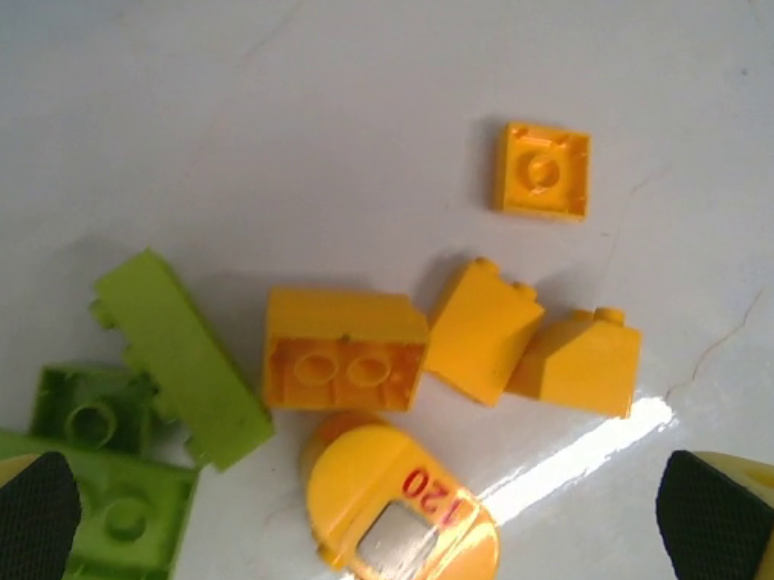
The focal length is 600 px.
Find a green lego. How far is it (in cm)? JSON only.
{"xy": [142, 299], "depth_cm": 16.6}
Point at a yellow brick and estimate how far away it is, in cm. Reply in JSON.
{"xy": [484, 318], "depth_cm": 19.8}
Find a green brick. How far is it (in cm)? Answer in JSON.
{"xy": [95, 406], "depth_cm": 16.8}
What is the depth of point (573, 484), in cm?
21.3
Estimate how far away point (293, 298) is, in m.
0.177
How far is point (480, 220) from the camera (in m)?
0.218
